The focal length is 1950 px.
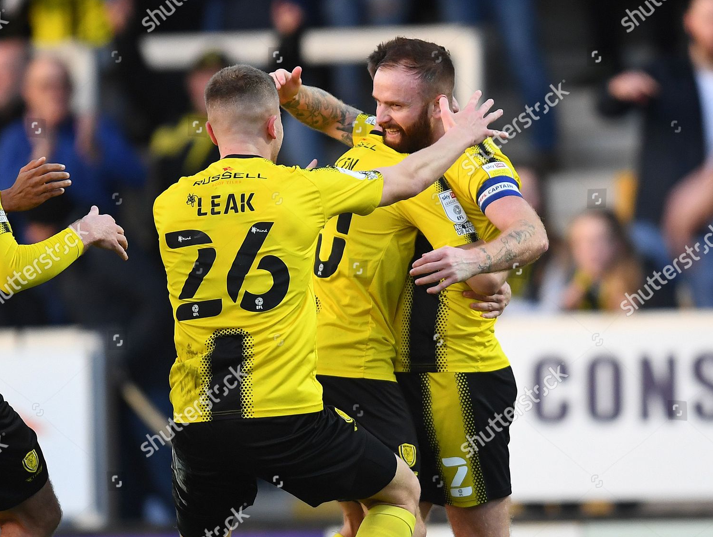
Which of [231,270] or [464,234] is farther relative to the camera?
[464,234]

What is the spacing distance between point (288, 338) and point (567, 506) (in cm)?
608

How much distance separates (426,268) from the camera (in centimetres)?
623

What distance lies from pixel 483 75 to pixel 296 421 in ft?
28.1

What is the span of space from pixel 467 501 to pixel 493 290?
35.7 inches

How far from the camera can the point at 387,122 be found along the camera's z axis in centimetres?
744

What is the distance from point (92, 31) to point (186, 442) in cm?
890

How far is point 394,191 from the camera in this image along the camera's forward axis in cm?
654

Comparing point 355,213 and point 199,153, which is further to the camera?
point 199,153

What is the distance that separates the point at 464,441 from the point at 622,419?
4.40 meters

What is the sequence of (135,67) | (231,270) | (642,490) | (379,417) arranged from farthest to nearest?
1. (135,67)
2. (642,490)
3. (379,417)
4. (231,270)

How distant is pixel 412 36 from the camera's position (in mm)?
14796

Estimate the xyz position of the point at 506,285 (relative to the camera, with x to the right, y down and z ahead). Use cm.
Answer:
(57, 7, 743)

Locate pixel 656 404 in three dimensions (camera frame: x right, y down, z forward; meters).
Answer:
(1.82, 0.83, 11.84)

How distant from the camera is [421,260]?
6273 mm

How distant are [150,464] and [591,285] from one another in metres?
3.26

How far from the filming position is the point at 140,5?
15.6 metres

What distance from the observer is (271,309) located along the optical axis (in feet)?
20.2

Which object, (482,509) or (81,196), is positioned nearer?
(482,509)

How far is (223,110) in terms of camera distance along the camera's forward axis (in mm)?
6422

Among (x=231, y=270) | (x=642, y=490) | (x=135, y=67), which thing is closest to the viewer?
(x=231, y=270)

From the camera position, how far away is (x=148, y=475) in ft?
44.1

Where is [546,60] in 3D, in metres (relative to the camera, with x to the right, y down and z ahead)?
(1.65, -1.80, 16.87)
